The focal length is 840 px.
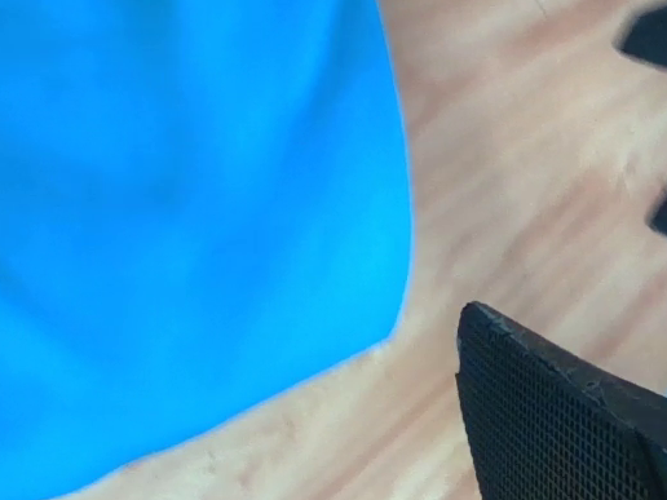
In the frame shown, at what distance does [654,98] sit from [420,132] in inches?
7.22

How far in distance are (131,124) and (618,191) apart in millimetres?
317

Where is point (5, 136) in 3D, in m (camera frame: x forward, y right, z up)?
(0.240, -0.098, 0.034)

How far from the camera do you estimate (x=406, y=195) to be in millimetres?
342

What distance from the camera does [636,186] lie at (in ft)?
1.65

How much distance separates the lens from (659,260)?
1.741 feet

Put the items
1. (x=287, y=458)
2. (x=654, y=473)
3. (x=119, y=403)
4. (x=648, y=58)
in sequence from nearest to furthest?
(x=654, y=473)
(x=648, y=58)
(x=119, y=403)
(x=287, y=458)

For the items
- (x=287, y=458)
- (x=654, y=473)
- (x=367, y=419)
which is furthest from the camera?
(x=367, y=419)

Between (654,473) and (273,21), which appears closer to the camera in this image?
(654,473)

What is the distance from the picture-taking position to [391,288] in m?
0.35

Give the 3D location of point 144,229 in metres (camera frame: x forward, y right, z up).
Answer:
(0.276, -0.064, 0.007)

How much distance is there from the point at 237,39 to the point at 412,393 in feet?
0.67

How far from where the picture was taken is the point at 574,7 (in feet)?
1.45

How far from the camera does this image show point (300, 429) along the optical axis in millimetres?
371

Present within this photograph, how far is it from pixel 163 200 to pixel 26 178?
49 millimetres

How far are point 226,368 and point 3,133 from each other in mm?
117

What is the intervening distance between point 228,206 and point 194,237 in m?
0.02

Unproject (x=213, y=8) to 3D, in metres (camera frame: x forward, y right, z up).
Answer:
(0.271, -0.040, 0.080)

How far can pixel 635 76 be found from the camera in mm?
485

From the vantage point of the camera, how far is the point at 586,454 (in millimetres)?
103

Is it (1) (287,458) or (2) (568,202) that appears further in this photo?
(2) (568,202)

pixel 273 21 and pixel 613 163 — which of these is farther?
pixel 613 163

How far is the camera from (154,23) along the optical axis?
0.848 ft
